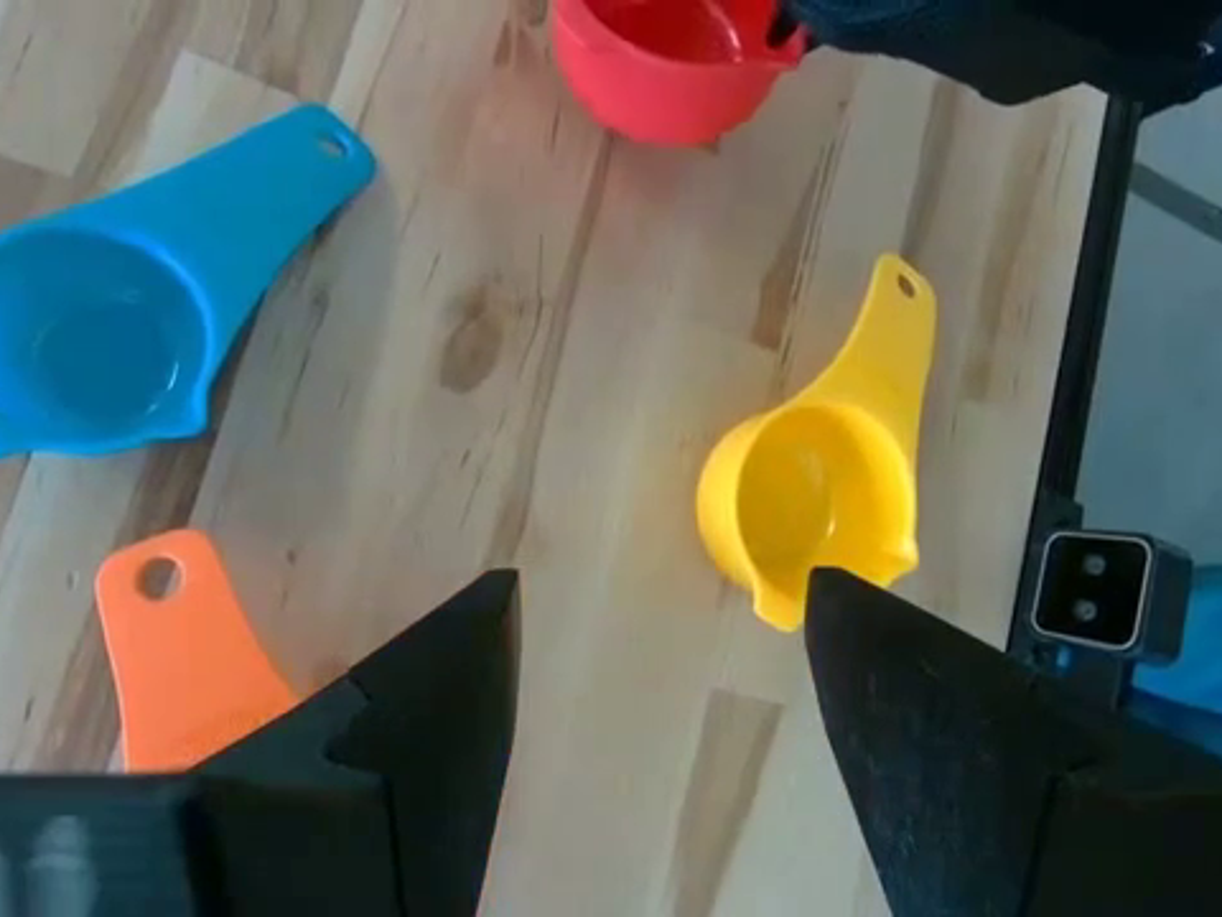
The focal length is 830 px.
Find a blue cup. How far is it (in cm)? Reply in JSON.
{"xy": [103, 296], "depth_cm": 22.3}
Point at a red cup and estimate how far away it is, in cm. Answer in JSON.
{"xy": [686, 85], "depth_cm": 23.8}
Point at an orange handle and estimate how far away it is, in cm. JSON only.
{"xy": [204, 691], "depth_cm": 19.6}
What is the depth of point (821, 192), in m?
0.32
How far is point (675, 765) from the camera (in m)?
0.29
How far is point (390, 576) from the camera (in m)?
0.26
